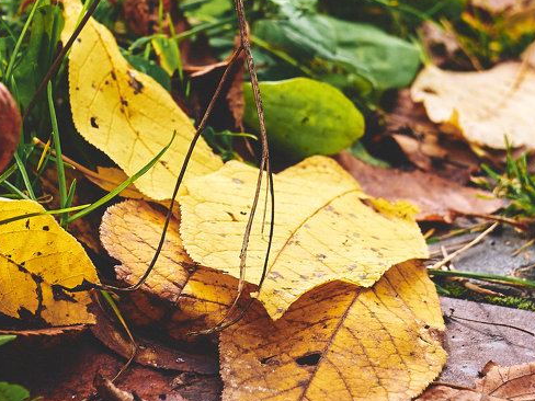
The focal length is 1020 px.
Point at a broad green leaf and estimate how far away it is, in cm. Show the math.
Location: (346, 48)
Endpoints: (261, 22), (418, 69)
Apparent size = √((418 − 261)² + (69 − 22)²) = 164 px
Physical size ≈ 6.3 cm
Depth = focal length × physical size ÷ apparent size = 1020 × 6.3 ÷ 164 = 39.2 cm
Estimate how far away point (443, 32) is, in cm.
45.7
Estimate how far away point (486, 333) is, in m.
0.29
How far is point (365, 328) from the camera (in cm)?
28.0
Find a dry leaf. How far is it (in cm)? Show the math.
Location: (295, 232)
Endpoints: (182, 219), (427, 248)
Apparent size = √((427 − 182)² + (248 − 219)²) = 247 px
Physical size ≈ 7.1 cm
Depth = focal length × physical size ÷ apparent size = 1020 × 7.1 ÷ 247 = 29.3 cm
